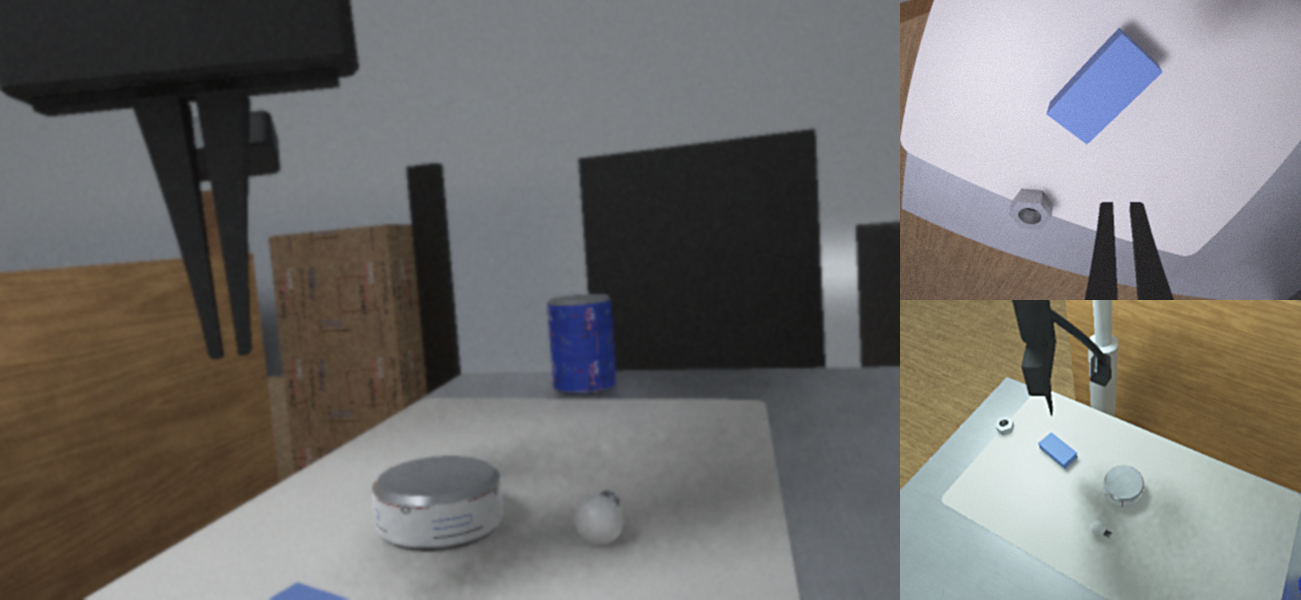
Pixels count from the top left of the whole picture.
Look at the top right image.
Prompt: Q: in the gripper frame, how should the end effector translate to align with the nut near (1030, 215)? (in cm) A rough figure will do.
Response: 8 to the left, 15 down

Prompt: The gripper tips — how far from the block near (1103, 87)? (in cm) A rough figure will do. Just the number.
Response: 12

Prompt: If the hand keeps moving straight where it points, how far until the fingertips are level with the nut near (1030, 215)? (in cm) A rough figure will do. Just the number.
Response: 14

